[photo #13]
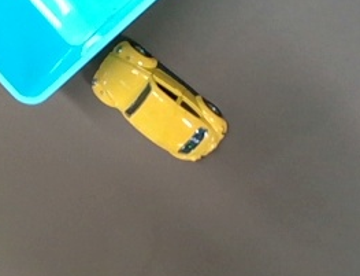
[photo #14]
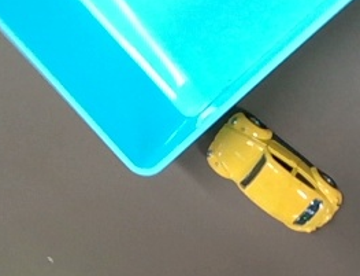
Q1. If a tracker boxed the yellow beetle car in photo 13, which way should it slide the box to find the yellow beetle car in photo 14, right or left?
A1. Right

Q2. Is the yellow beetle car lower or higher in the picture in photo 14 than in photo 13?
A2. Lower

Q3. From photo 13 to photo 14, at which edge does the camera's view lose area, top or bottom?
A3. Bottom

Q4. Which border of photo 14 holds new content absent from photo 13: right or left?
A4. Left

